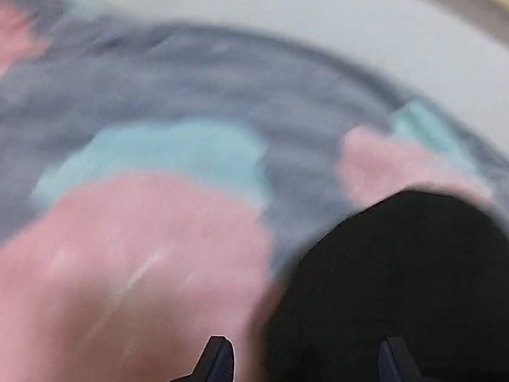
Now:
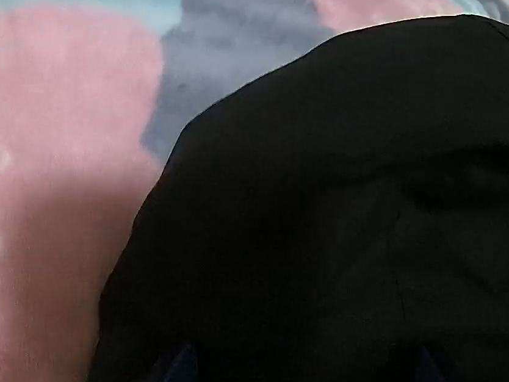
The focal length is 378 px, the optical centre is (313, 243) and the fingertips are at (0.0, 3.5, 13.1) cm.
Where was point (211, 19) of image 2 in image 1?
[286, 199]
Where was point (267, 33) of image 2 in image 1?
[317, 207]
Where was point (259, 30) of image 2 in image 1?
[313, 205]
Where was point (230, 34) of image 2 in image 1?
[297, 209]
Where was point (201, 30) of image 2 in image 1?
[283, 208]
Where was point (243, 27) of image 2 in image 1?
[302, 204]
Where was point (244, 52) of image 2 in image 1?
[306, 222]
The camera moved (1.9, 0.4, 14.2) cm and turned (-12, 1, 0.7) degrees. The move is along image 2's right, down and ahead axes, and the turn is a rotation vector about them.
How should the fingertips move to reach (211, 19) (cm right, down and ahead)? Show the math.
In image 1: (286, 199)
Lens distortion: too large to triangulate
Depth: about 14.2 cm
Right of the camera: about -4.5 cm
Down from the camera: about -9.9 cm
From the fingertips = (right, down, depth) - fingertips = (-4.5, -9.9, 14.2) - (0.0, 3.5, 13.1) = (-4.5, -13.4, 1.1) cm
Would the fingertips close on that exact spot? no
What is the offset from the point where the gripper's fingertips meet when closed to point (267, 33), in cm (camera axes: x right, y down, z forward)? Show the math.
In image 1: (317, 207)
Lens distortion: too large to triangulate
Depth: about 15.3 cm
Right of the camera: about -2.1 cm
Down from the camera: about -9.6 cm
From the fingertips = (right, down, depth) - fingertips = (-2.1, -9.6, 15.3) - (0.0, 3.5, 13.1) = (-2.1, -13.1, 2.2) cm
Would the fingertips close on that exact spot? no
